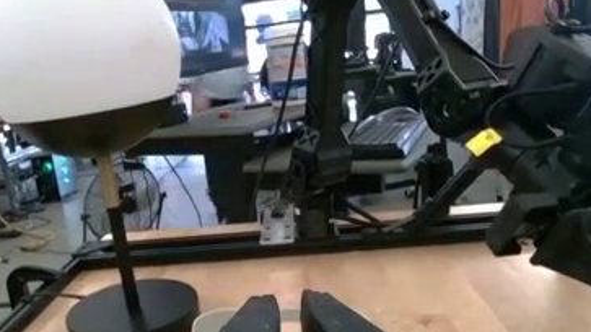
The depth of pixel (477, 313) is 56.6 cm.
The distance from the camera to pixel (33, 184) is 448.0 cm.
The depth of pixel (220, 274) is 72.3 cm.
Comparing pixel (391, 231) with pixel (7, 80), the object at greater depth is pixel (391, 231).
